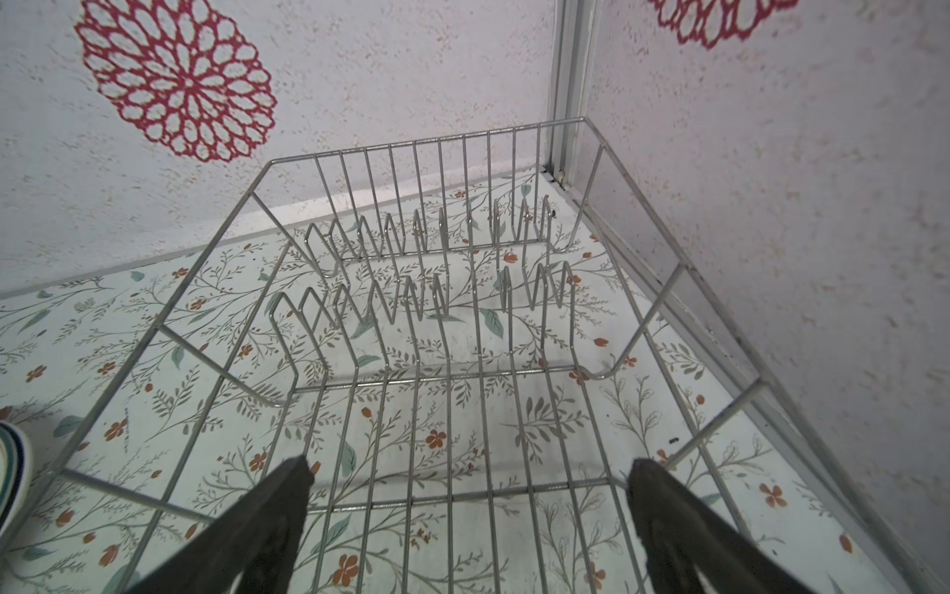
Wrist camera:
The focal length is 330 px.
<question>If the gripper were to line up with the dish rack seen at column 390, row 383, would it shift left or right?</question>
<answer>Left.</answer>
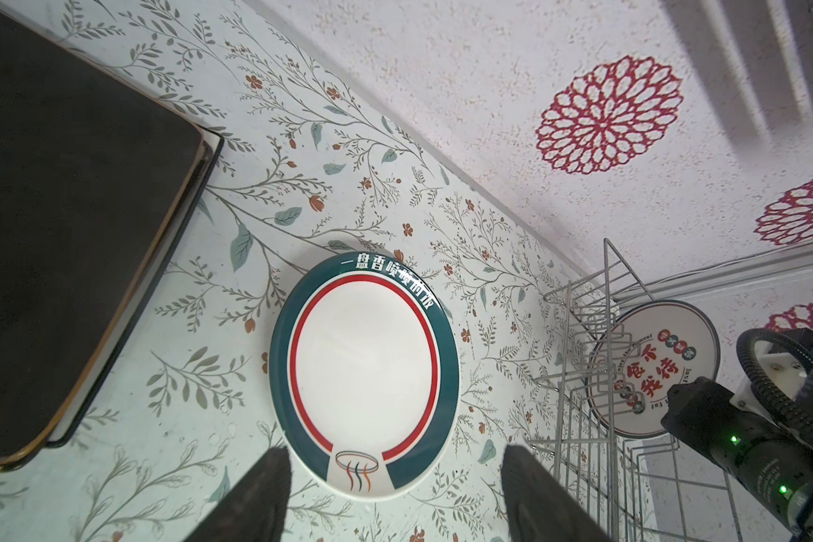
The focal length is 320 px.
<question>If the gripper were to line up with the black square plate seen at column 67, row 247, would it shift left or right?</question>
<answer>Left.</answer>
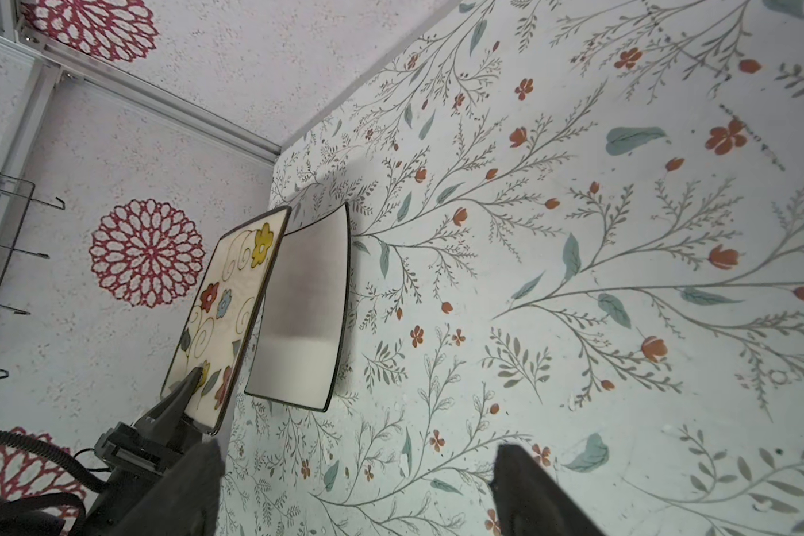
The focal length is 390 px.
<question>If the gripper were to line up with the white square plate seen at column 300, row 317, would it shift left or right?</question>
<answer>Left.</answer>
